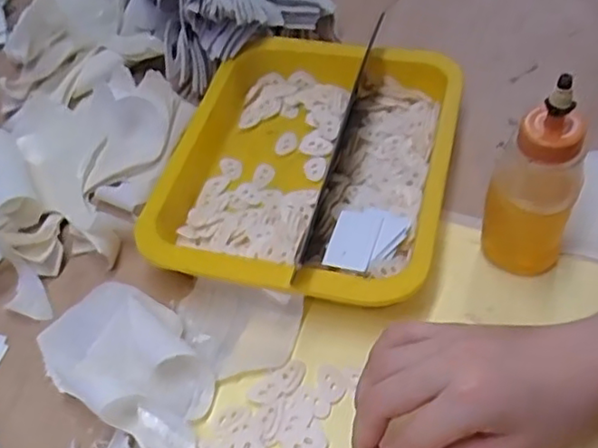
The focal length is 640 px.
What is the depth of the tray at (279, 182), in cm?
48.2
